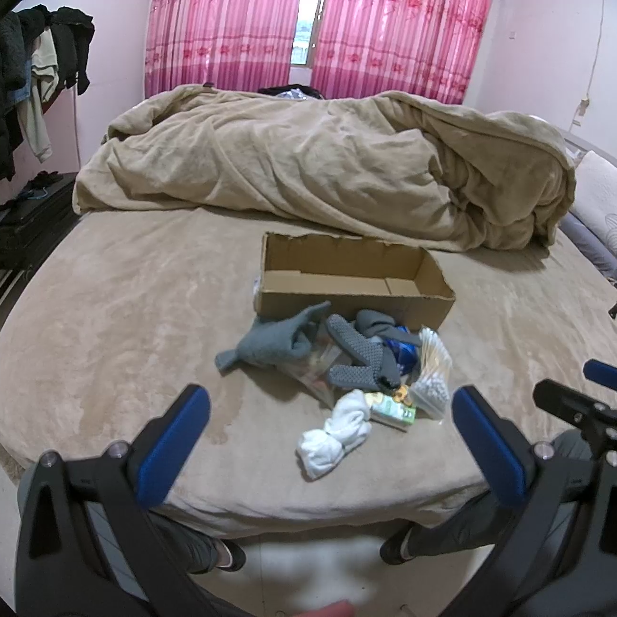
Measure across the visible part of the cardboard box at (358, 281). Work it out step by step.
Actual size ≈ 27.4 cm
Endpoints: (261, 274), (451, 288)
Size in pixels = √((451 − 261)² + (288 − 274)²) = 191 px
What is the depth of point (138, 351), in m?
0.295
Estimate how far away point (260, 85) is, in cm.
199.6
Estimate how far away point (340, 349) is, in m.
0.300
